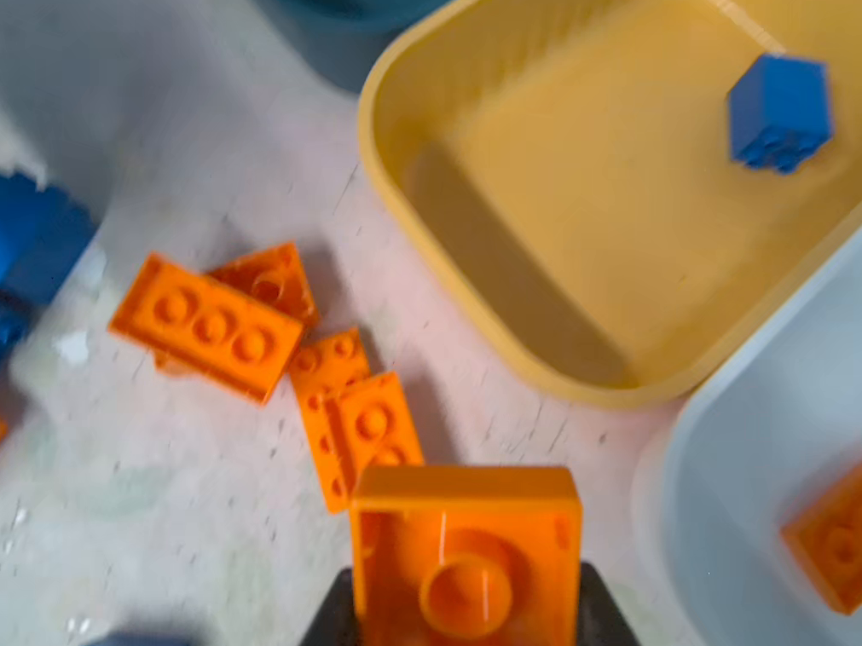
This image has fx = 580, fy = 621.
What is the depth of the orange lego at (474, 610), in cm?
7.3
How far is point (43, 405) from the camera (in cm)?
24.0
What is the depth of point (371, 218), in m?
0.275
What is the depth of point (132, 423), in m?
0.240
